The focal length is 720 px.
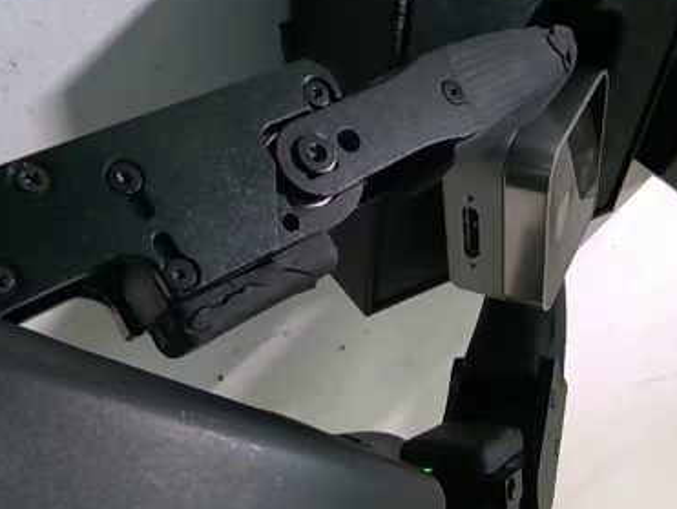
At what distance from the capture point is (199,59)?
5.95 inches

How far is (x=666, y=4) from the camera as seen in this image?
15.6cm

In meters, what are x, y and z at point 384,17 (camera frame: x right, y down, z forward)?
(0.008, -0.040, 0.125)

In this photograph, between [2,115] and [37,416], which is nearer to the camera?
[37,416]

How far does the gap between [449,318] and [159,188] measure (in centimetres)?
21.9

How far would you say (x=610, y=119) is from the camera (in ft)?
0.573

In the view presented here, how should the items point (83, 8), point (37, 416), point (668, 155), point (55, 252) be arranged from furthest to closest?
point (668, 155) > point (83, 8) > point (55, 252) > point (37, 416)

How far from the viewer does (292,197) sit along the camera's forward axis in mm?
91

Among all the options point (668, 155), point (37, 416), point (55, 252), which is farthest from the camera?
point (668, 155)

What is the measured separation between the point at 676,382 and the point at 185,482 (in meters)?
0.625

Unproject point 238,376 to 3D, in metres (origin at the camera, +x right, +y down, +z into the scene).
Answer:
(-0.032, 0.040, 0.233)

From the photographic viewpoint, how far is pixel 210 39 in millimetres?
149

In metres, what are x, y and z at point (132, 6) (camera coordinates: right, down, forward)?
(-0.038, -0.045, 0.137)

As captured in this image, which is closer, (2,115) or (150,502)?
(150,502)

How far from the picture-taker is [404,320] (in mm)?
268

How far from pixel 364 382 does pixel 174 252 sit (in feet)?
0.684

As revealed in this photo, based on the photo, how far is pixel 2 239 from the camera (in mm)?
74

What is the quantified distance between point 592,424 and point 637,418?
4.14 inches

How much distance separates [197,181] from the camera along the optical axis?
84 millimetres

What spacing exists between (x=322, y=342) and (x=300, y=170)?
6.41 inches

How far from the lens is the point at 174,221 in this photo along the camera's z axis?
8.2 cm

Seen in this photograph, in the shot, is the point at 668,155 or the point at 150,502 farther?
the point at 668,155
